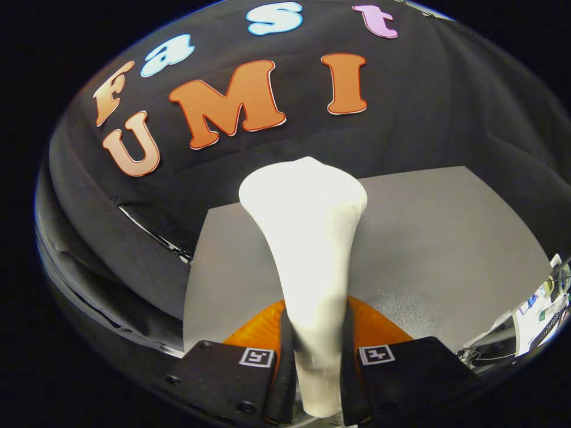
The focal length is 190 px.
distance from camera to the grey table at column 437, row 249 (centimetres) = 20.5
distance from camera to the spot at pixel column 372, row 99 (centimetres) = 59.1
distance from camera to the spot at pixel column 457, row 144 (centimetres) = 66.9
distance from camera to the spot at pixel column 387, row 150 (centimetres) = 76.5
